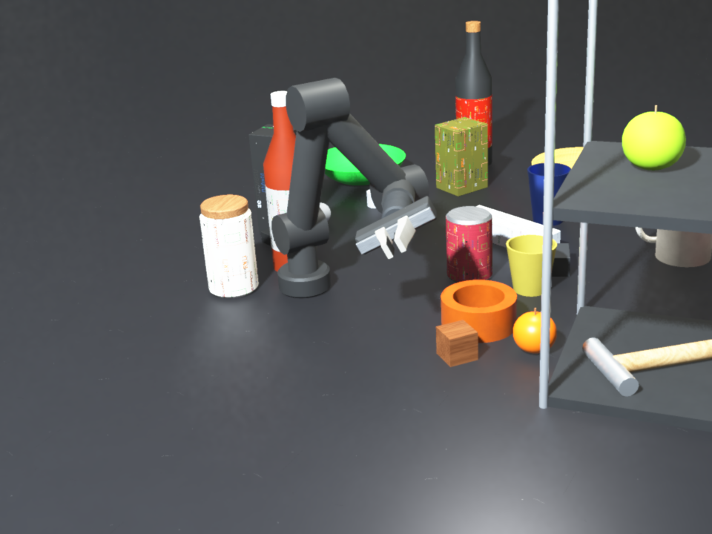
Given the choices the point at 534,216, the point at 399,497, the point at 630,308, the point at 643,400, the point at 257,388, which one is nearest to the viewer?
the point at 399,497

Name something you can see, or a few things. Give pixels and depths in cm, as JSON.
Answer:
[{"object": "bottle", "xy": [475, 84], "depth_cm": 205.5}]

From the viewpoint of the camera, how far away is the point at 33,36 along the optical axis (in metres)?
3.833

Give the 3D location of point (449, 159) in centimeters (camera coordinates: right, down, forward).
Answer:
(18.5, -21.2, 196.6)

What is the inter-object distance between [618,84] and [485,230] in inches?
51.24

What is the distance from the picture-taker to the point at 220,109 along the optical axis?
8.826ft

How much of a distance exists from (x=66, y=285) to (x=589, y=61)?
0.934 metres

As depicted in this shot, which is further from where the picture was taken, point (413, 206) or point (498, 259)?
point (498, 259)

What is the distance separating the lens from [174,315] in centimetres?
156.4

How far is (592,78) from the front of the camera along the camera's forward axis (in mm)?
1338

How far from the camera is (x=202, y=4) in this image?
431.7 cm

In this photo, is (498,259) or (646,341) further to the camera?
(498,259)

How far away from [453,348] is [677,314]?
14.32 inches

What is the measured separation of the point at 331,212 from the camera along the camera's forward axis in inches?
76.24

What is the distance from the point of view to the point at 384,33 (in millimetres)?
3515

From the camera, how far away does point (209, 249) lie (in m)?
1.579

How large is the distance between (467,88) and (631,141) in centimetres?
86.7

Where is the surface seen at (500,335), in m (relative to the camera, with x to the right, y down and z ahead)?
(0.207, 0.099, 1.430)
